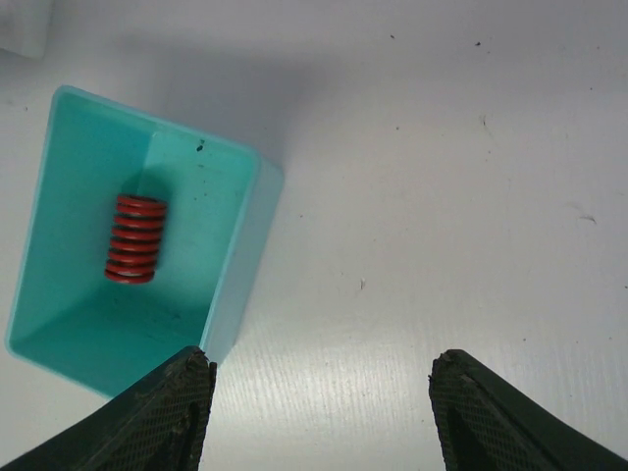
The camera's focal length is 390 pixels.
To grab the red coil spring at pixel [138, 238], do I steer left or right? It's left for the red coil spring at pixel [138, 238].
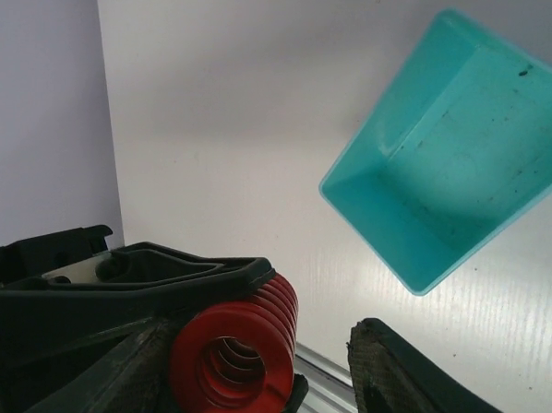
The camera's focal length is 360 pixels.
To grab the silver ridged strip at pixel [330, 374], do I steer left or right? It's right for the silver ridged strip at pixel [330, 374].
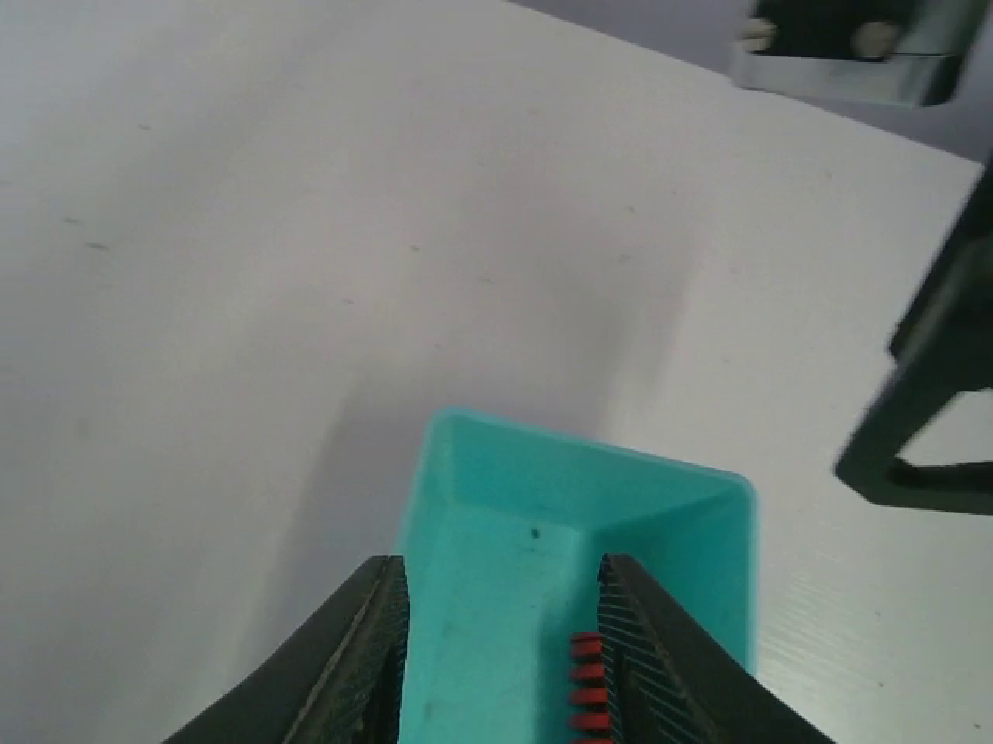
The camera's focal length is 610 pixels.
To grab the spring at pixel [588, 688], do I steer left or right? It's right for the spring at pixel [588, 688].
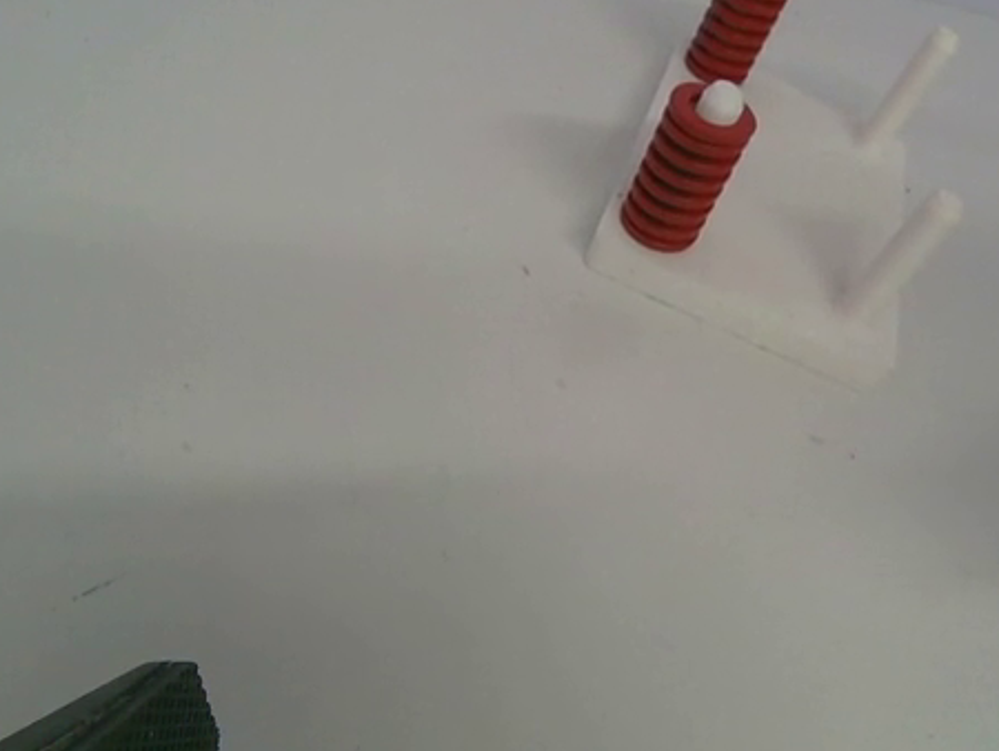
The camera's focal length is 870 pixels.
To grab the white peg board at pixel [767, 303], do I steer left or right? It's right for the white peg board at pixel [767, 303].
